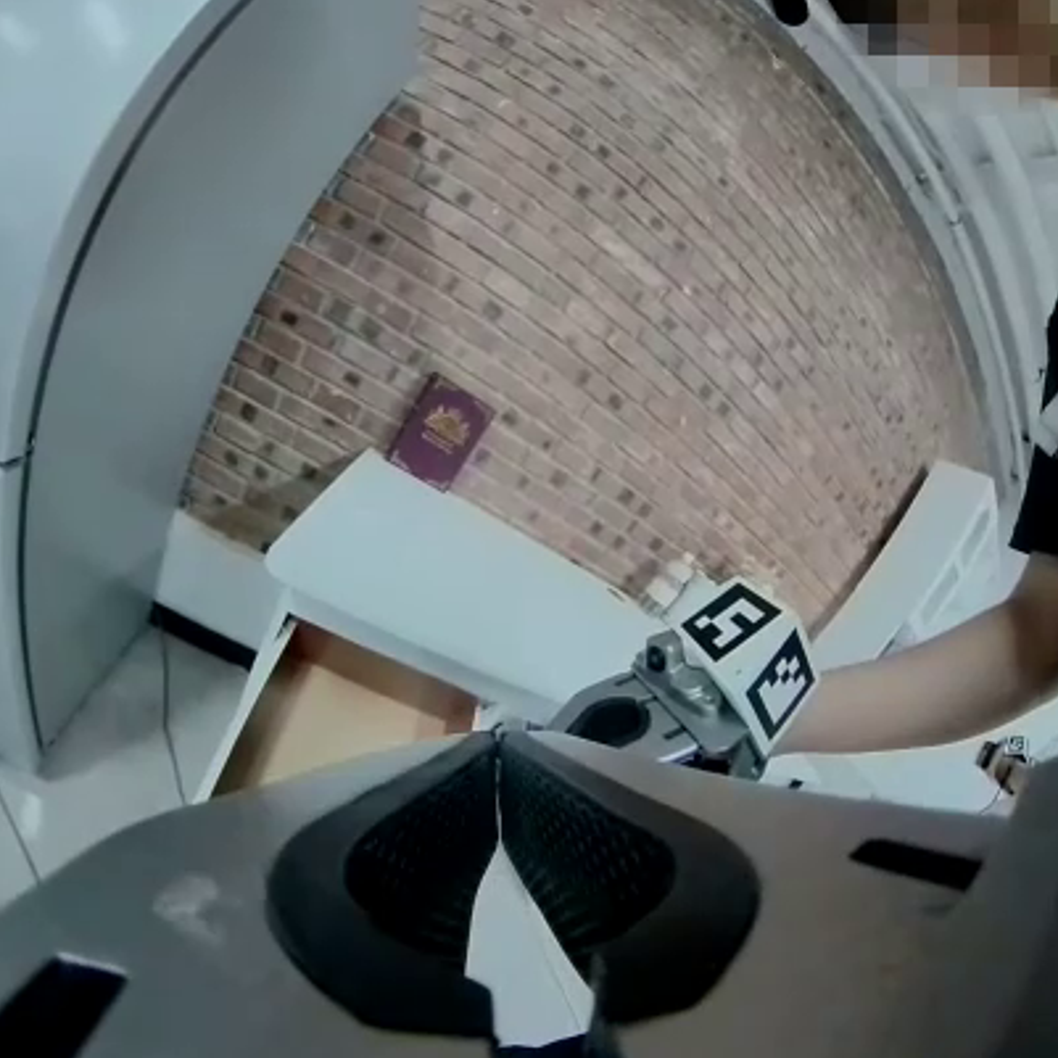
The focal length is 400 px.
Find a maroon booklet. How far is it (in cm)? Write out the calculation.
Location: (436, 431)
Edges: (409, 415), (470, 451)
Apparent span = sqrt((470 - 409)**2 + (451 - 415)**2) = 71 px
Physical span ~ 15.5 cm
Depth = focal length * physical span / apparent span = 400 * 15.5 / 71 = 87.3 cm
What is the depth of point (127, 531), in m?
0.602
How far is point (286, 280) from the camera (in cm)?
70.2
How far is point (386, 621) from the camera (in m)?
0.383
